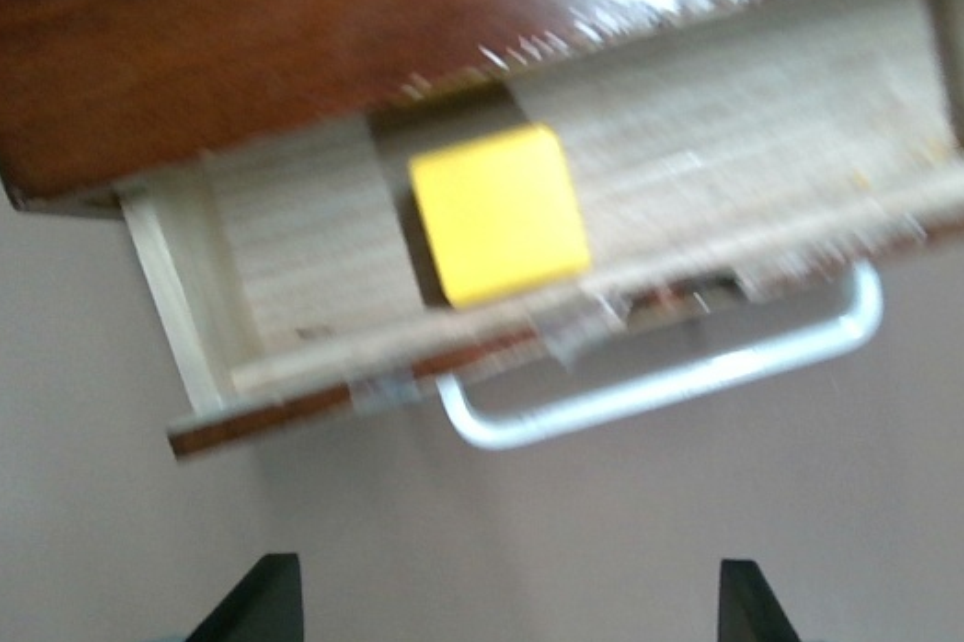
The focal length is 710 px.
Looking from the camera, should the label 'the handle at <668, 389> is on the right of the block at <497, 217>' be rejected?
Answer: No
If the gripper's shell got scuffed by the handle at <668, 389>, which side, left or right in the camera's view, would the scuff least likely be on?
Answer: Left
Were the photo printed and hung upside down on a wall, which of the block at <497, 217> or the handle at <668, 389> would be seen nearer the floor?
Answer: The block
